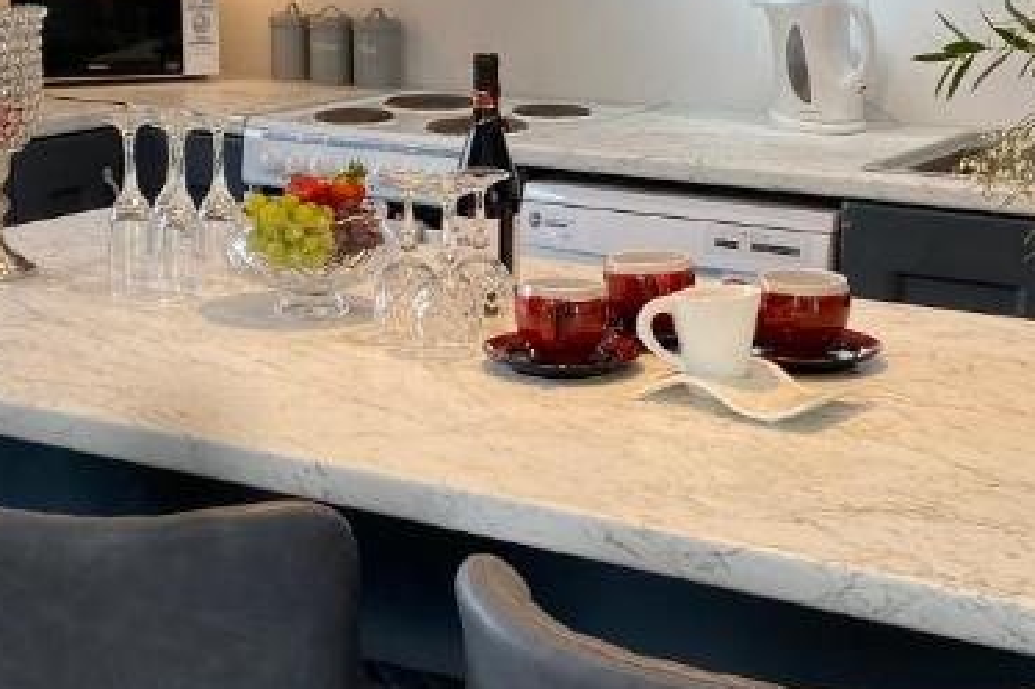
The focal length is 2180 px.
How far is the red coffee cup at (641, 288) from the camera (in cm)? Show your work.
Opposite edges: (603, 277), (695, 277)
Real size ≈ 9.9 cm
Size in the image = 695 - 603 = 92 px
Depth = focal length · real size / size in the image = 2180 · 9.9 / 92 = 234.6 cm
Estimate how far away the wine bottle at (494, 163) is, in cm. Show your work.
Opposite edges: (472, 55), (513, 263)
Real size ≈ 25.5 cm
Size in the image = √((513 - 472)² + (263 - 55)²) = 212 px
Depth = focal length · real size / size in the image = 2180 · 25.5 / 212 = 262.2 cm
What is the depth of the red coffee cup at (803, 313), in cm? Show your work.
Opposite edges: (758, 314), (850, 313)
Real size ≈ 9.8 cm
Size in the image = √((850 - 758)² + (314 - 313)²) = 92 px
Depth = focal length · real size / size in the image = 2180 · 9.8 / 92 = 232.2 cm
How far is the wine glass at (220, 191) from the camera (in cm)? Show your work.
Opposite edges: (218, 122), (222, 271)
Real size ≈ 19.2 cm
Size in the image = √((222 - 218)² + (271 - 122)²) = 149 px
Depth = focal length · real size / size in the image = 2180 · 19.2 / 149 = 280.9 cm
